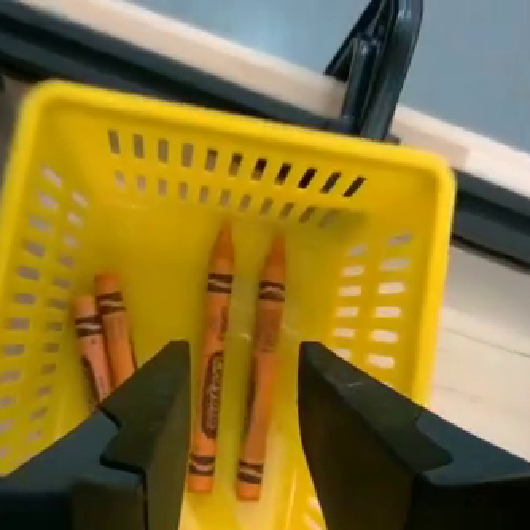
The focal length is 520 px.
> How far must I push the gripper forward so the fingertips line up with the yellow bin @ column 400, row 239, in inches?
2.0in
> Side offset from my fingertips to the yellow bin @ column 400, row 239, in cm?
4.6cm right
